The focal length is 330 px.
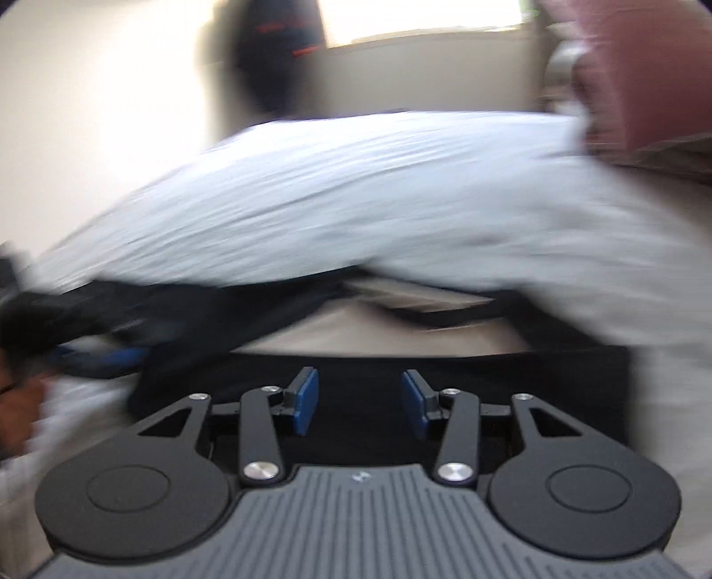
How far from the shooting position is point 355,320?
276 mm

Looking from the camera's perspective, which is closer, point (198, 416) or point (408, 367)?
point (198, 416)

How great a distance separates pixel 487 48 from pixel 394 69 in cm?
68.6

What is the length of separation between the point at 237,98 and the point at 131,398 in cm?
251.6

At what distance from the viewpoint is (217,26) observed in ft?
5.562

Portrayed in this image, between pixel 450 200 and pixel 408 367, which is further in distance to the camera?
pixel 450 200

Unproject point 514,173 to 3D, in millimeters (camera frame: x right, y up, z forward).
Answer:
(272, 213, 504)

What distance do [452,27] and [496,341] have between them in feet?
7.799

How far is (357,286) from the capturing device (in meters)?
0.304

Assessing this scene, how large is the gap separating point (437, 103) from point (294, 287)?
2211mm

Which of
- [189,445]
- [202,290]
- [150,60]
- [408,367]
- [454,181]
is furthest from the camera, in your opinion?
[150,60]

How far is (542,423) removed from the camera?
74mm

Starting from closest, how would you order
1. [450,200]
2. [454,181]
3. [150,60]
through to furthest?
[450,200]
[454,181]
[150,60]

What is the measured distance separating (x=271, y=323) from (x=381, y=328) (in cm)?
10.0

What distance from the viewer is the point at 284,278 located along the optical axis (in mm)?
351

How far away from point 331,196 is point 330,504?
520mm

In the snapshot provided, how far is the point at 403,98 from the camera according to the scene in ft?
6.746

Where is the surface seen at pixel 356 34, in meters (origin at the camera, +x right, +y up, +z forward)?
(-0.019, 1.972, 1.933)

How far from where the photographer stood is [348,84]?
213.3cm

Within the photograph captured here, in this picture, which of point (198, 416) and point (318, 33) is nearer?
point (198, 416)

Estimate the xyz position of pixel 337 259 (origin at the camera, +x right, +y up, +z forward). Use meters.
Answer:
(-0.024, 0.041, 0.367)

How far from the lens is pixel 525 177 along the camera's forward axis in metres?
0.484

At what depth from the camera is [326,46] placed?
1.981 meters
